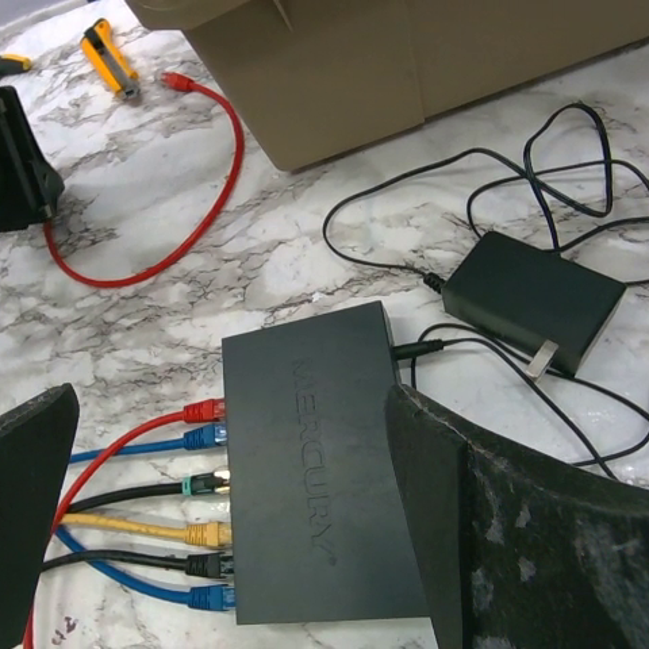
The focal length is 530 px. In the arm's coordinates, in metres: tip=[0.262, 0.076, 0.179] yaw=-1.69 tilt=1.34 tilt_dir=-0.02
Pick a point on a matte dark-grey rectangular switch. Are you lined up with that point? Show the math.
Matte dark-grey rectangular switch: at (319, 487)
Spot straight below the gripper: (354, 478)
Offset right in the picture ≈ -0.019 m
Offset up in the picture ≈ -0.003 m
Picture right, in the arm's axes = (cos(yaw), sin(yaw)) = (cos(-1.69), sin(-1.69)) = (-0.119, -0.993)
Picture up, in the arm's axes = (-sin(yaw), cos(yaw)) = (0.993, -0.119)
Move = offset right × picture right + offset up × picture up = -0.019 × (-0.119, -0.993) + (-0.003) × (0.993, -0.119) = (-0.001, 0.019) m
Goal = tip + move = (0.262, 0.076) + (-0.001, 0.019) = (0.261, 0.095) m
Length of the move = √((-0.001)² + 0.019²) = 0.019 m
Lined up (within 0.02 m)? 0.019 < 0.02, so yes
